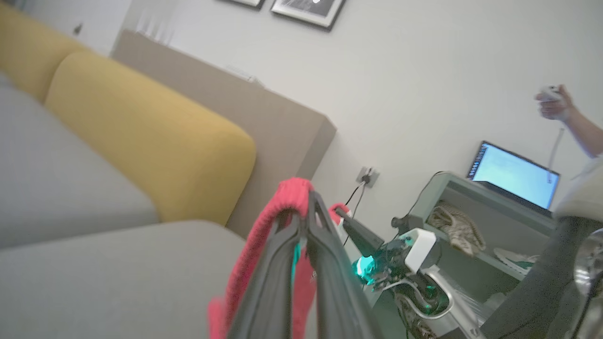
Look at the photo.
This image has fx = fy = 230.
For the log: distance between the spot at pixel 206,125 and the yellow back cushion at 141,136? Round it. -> approx 24 centimetres
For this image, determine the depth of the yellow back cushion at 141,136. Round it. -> The camera is 81 centimetres from the yellow back cushion at 141,136.
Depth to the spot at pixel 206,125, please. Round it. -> Looks like 81 centimetres.
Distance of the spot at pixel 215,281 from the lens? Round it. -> 51 centimetres from the camera.
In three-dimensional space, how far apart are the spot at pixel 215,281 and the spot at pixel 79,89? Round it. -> The distance is about 105 centimetres.
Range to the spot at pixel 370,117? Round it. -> Maybe 117 centimetres.
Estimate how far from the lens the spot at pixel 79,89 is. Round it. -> The depth is 93 centimetres.
